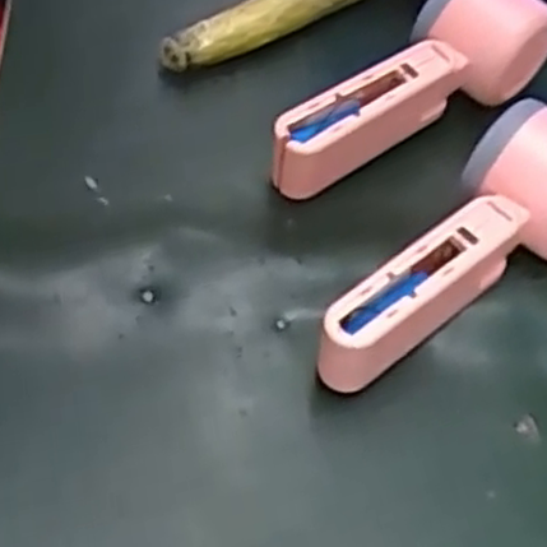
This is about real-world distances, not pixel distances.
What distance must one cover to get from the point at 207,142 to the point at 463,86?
13.1 centimetres

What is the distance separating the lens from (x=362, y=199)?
468 millimetres

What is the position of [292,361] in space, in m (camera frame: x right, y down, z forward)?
(0.008, 0.037, 0.413)

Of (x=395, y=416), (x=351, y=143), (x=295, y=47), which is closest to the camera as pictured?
(x=395, y=416)

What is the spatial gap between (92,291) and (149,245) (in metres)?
0.038

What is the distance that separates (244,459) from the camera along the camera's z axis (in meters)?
0.390

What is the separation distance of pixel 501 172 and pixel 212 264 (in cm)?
13.4

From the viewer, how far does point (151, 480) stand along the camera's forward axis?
38.0 centimetres

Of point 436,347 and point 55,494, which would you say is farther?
point 436,347

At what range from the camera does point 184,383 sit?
0.400 m

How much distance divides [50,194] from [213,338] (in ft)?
0.386

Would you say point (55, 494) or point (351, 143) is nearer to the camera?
point (55, 494)

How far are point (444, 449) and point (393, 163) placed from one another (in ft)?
0.492

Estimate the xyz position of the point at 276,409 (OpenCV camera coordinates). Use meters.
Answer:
(0.001, 0.056, 0.402)

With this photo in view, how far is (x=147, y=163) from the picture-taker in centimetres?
47.2

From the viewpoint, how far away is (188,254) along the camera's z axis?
1.443 ft

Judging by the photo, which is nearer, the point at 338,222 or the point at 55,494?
the point at 55,494

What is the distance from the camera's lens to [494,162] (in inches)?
16.51

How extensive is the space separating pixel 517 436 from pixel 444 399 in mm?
32

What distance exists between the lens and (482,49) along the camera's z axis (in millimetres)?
469

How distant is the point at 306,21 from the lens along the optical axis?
51.6cm

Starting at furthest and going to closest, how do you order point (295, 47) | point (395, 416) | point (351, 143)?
point (295, 47)
point (351, 143)
point (395, 416)

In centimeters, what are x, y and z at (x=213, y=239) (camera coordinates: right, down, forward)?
(-2.8, -1.6, 44.7)
